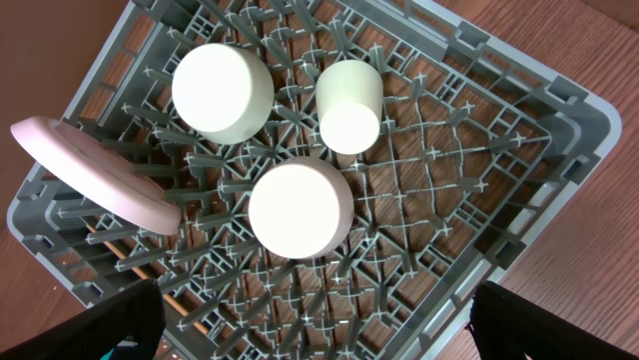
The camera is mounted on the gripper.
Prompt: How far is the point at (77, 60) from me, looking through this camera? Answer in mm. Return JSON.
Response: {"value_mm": 475}

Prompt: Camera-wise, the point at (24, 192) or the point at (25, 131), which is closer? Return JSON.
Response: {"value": "point at (25, 131)"}

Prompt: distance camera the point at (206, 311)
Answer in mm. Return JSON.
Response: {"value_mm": 416}

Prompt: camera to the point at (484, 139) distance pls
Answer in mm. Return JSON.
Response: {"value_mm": 376}

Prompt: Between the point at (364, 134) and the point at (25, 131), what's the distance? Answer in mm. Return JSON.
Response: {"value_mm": 295}

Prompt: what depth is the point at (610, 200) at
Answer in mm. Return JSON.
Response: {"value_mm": 354}

